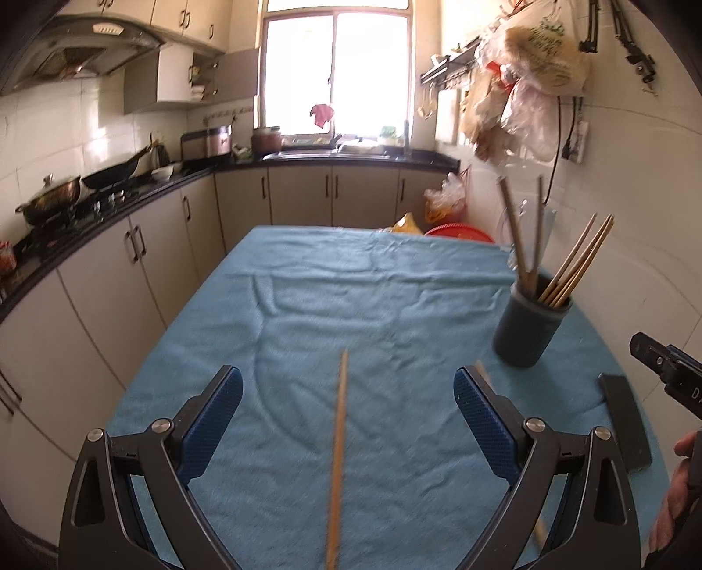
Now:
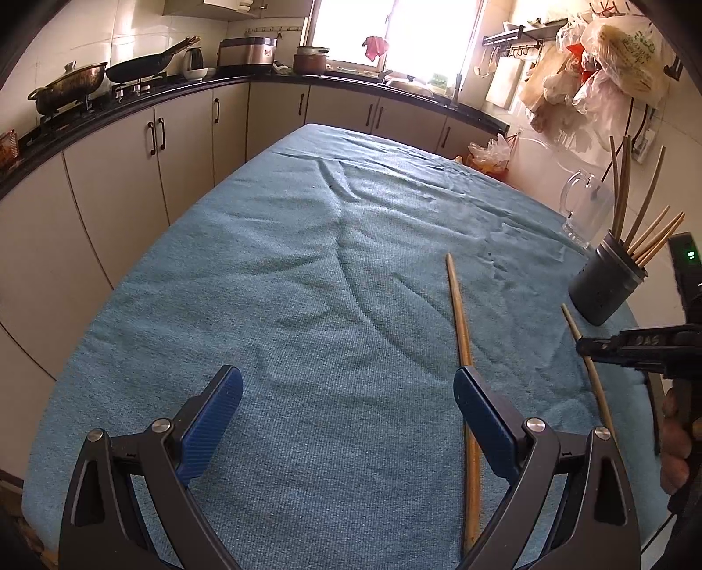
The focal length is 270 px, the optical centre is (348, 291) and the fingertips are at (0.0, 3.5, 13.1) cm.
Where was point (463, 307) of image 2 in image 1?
[347, 396]
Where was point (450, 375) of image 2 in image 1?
[325, 451]
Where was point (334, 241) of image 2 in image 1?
[253, 358]
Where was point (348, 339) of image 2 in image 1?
[253, 431]
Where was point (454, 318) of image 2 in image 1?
[337, 407]
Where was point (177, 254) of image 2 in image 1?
[152, 380]
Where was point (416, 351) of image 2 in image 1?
[300, 436]
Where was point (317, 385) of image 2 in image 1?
[232, 460]
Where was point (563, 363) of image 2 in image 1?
[460, 424]
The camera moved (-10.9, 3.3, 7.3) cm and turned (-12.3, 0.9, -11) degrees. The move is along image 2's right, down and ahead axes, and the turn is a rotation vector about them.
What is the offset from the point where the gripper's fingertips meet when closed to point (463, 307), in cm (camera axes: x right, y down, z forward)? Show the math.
In image 1: (347, 396)
Lens distortion: small
Corrected for the turn = (347, 396) rotated by (12.3, -0.9, 11) degrees = (329, 332)
Shift in x = 329 - 463 = -134 px
Pixels from centre = 329 - 348 = -19 px
Depth = (focal length * move right - pixels from centre * move ahead) / shift = (270 * (-10.9) - (-19) * 7.3) / (-134) = (-2943 - (-138.7)) / (-134) = -2804.3 / (-134) = 20.9 cm
Right of the camera ≈ 9.5 cm
Down from the camera ≈ 1.3 cm
From the fingertips = (right, down, depth) - fingertips = (9.5, 1.3, 20.9) - (0.0, 3.5, 13.1) = (9.5, -2.2, 7.8) cm
Between the fingers? no
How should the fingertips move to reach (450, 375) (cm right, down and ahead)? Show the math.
In image 1: (325, 451)
Lens distortion: too large to triangulate
Depth by eye ≈ 15.5 cm
Right of the camera ≈ 6.4 cm
Down from the camera ≈ 5.3 cm
From the fingertips = (right, down, depth) - fingertips = (6.4, 5.3, 15.5) - (0.0, 3.5, 13.1) = (6.4, 1.8, 2.4) cm
Between the fingers? no
